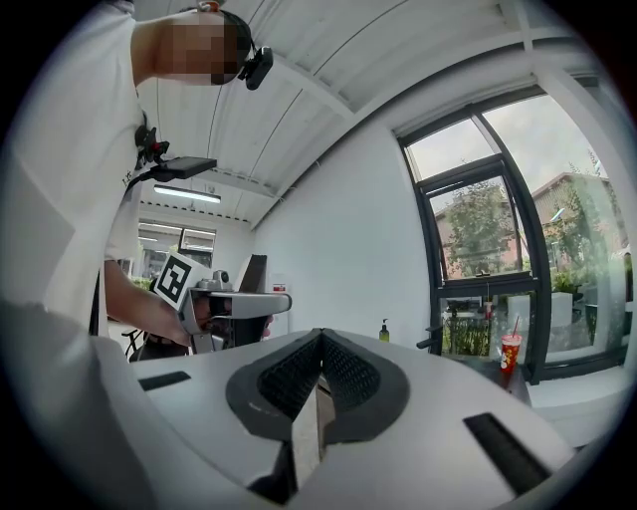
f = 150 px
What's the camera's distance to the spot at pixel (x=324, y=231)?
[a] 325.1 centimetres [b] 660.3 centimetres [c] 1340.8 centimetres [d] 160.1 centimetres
[d] 160.1 centimetres
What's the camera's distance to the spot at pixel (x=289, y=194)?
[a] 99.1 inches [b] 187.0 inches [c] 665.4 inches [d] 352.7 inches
[a] 99.1 inches
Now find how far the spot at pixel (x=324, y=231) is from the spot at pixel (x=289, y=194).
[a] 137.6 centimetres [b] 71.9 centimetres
[a] 137.6 centimetres
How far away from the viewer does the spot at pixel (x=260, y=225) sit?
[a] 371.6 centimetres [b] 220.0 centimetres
[a] 371.6 centimetres
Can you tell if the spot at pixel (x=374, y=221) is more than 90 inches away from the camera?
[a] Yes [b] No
[b] No
